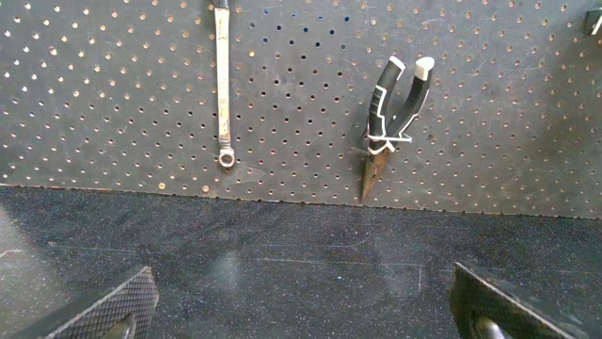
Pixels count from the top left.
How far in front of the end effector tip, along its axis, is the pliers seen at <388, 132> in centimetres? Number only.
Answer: 23.8
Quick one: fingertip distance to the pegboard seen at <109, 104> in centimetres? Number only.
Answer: 32.5
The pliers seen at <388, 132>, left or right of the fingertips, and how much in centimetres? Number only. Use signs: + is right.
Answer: 8.2
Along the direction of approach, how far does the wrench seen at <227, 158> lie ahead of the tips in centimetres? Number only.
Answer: 24.7
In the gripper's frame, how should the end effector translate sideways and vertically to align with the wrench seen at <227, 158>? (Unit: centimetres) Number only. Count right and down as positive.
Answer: [-9.5, 7.2]
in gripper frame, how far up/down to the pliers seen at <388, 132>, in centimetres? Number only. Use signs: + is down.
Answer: 3.3
